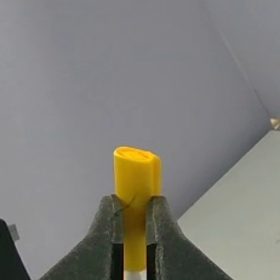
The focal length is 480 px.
how far apart the cap @ (x=136, y=176) and the surface at (x=180, y=48)
In cm, please. Leave out the unit.
Answer: 75.3
Can you tell how far the surface at (x=222, y=92) is from the camera in cm? Leave out the unit.
Answer: 91.7
Looking at this photo, what's the depth of the cap @ (x=136, y=176) in cm? Leave out the unit.
Answer: 13.9
In terms of distance to the camera, which is greater: the surface at (x=10, y=241) or the surface at (x=48, y=80)?
Answer: surface at (x=48, y=80)
How far from the camera would you say the surface at (x=223, y=221) is in cm? Leave out the unit.
Answer: 77.7
Estimate depth: the surface at (x=180, y=48). In cm, please. Leave out the unit.
Answer: 86.7
In this picture, how far from the camera is the surface at (x=277, y=194) in cm? Leave out the unit.
Answer: 75.2
